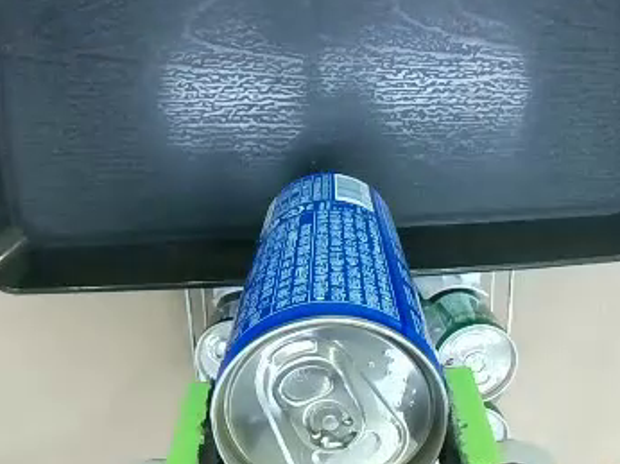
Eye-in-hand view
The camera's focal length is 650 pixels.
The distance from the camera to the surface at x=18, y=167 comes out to 33.9 cm.
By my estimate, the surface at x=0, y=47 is 32.2 cm from the camera.
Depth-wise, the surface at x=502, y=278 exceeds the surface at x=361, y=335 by 38.8 cm.
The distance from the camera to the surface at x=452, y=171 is 33.6 cm.
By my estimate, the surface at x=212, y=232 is 34.7 cm from the camera.
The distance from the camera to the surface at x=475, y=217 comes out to 34.3 cm.
